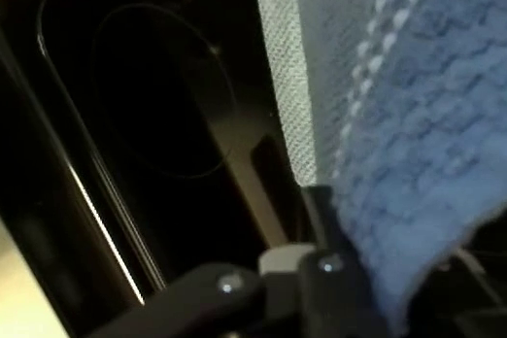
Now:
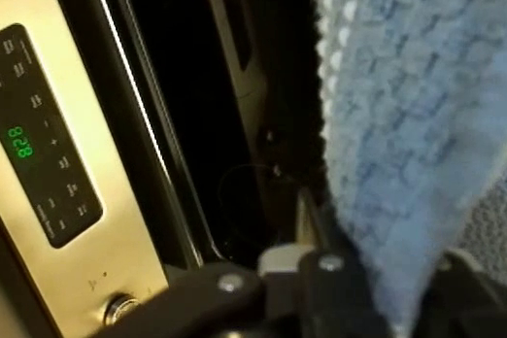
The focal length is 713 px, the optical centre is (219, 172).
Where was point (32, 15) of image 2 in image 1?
[20, 333]
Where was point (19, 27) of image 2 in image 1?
out of view
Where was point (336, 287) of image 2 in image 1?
on the gripper
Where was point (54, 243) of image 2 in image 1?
out of view
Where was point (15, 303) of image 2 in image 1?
out of view
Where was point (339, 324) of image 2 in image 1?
on the gripper
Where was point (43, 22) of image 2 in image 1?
out of view
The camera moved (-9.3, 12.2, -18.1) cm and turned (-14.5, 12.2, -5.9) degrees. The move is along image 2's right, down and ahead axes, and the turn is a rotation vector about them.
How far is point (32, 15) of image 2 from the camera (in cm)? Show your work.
In image 1: (20, 333)
Lens distortion: small
Without the rotation = (20, 333) rotated by (14.5, -12.2, 5.9) degrees = (-158, 125)
Shift in x = -158 - 32 = -190 px
Pixels from centre = -158 - 219 = -377 px
Depth = (focal length * move right - pixels from centre * move ahead) / shift = (713 * (-9.3) - (-377) * (-18.1)) / (-190) = (-6630.9 - 6823.7) / (-190) = -13454.6 / (-190) = 70.8 cm
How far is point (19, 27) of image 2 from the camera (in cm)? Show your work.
In image 1: out of view, so can't triangulate
Depth by eye: about 70.0 cm
